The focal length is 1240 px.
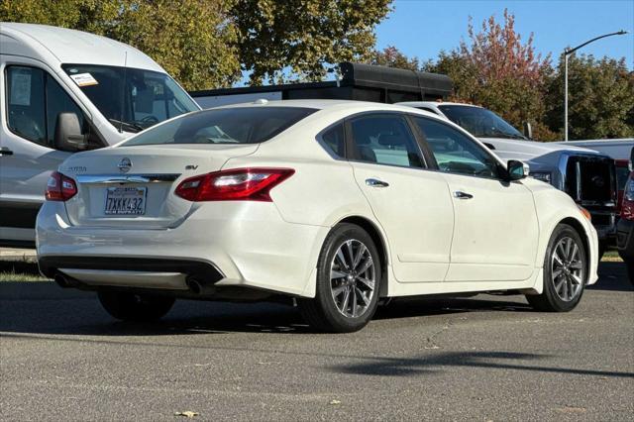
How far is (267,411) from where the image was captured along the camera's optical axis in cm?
571

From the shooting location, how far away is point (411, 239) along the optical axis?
886 cm

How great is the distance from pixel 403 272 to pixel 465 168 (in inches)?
50.9

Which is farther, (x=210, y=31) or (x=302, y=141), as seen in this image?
(x=210, y=31)

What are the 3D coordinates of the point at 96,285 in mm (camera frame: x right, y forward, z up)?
(-1467, 8234, -498)

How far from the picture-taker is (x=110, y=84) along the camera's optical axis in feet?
42.8

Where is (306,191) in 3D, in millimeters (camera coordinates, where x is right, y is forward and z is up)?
(-68, 8062, 126)

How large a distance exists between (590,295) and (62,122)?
5448 mm

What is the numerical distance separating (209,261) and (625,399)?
273cm

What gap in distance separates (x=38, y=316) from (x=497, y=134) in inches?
321

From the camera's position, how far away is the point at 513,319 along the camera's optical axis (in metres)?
9.78

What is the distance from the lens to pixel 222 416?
5.60 meters

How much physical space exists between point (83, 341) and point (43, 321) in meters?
1.28

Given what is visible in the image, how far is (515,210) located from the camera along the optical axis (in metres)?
9.84

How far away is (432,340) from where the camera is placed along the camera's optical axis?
833 cm

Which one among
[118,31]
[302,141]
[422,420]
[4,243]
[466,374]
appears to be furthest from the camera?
[118,31]

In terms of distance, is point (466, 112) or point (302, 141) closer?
point (302, 141)

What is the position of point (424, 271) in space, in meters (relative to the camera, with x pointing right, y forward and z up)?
(0.78, 8.99, -0.44)

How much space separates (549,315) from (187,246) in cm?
366

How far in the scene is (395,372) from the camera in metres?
6.88

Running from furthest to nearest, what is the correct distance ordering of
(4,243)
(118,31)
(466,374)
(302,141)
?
(118,31) → (4,243) → (302,141) → (466,374)

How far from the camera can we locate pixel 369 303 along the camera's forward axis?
8.51m

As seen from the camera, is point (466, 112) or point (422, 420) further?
point (466, 112)
